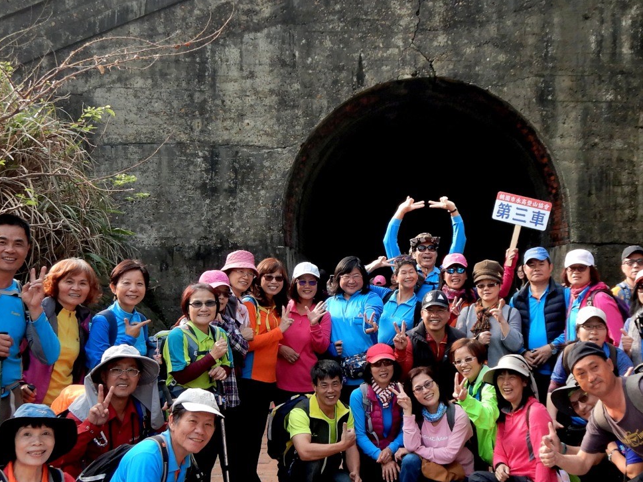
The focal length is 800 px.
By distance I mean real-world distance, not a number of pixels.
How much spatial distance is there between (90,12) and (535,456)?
847 centimetres

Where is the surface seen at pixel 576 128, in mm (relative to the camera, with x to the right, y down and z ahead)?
(3339, -1476, 10260)

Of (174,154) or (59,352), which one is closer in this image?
(59,352)

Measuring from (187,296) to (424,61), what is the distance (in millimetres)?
6035

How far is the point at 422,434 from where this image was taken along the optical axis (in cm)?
547

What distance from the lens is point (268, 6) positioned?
10617mm

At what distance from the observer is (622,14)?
402 inches

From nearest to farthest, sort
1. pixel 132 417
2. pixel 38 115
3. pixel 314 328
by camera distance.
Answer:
pixel 132 417, pixel 314 328, pixel 38 115

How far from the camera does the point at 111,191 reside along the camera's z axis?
1011cm

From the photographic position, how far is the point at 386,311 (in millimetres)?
6483

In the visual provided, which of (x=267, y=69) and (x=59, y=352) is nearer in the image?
(x=59, y=352)

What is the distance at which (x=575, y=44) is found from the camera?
10.3 metres

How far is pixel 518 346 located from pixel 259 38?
6216 mm

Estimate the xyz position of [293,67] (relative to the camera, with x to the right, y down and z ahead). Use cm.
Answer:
(-34, -225, 1055)

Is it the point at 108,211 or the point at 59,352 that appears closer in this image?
the point at 59,352

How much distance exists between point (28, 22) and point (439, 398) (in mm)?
8091

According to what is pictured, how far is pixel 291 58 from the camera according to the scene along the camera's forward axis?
34.6ft

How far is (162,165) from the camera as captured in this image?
418 inches

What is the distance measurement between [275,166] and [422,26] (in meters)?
2.64

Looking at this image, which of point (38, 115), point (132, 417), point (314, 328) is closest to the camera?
point (132, 417)

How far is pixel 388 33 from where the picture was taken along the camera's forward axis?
10463 mm

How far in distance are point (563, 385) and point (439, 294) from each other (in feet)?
4.50

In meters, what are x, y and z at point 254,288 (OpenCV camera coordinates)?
(-0.51, 0.37, 6.33)
